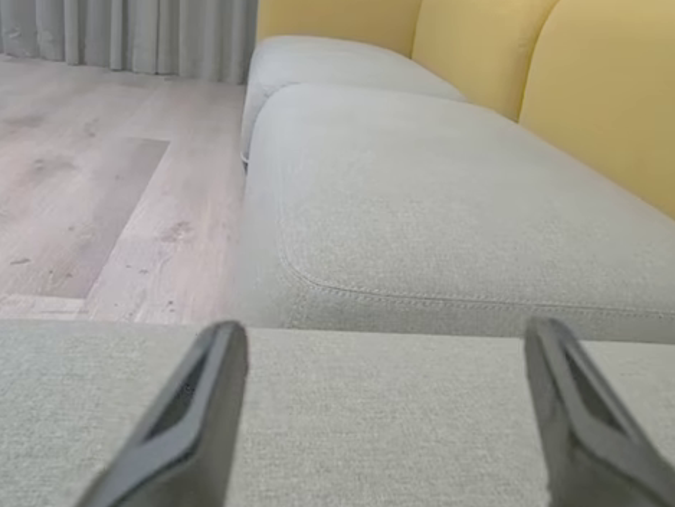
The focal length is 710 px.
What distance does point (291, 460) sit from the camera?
299 millimetres

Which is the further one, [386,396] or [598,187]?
[598,187]

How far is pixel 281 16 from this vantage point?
2.75 metres

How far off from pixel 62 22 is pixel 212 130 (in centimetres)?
139.6

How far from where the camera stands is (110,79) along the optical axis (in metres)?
3.27

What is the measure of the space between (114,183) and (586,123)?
1198mm

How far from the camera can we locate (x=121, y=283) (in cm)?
135.1

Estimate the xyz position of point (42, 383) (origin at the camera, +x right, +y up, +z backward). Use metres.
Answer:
(-0.141, -0.063, -0.342)

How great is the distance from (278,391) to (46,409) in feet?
0.35

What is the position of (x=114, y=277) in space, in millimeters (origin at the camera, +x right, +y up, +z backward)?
(-423, -46, -1369)

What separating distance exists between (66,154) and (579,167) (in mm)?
1488

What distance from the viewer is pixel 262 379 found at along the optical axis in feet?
1.20

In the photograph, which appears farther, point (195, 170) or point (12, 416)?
point (195, 170)

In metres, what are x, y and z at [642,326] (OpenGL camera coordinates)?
(0.287, -0.068, -0.644)

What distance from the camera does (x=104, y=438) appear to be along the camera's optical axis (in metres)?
0.30

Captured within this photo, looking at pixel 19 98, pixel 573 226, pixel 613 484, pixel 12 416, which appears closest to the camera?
pixel 613 484

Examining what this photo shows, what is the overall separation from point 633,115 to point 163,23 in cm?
285.4

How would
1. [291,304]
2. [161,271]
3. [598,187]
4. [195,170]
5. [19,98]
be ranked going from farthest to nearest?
[19,98], [195,170], [161,271], [598,187], [291,304]

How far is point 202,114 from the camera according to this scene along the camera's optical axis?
283.7cm

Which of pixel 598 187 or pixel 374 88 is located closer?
pixel 598 187

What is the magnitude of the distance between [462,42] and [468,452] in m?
1.95

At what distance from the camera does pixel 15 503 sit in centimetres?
26.1

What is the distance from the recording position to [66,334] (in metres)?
0.40
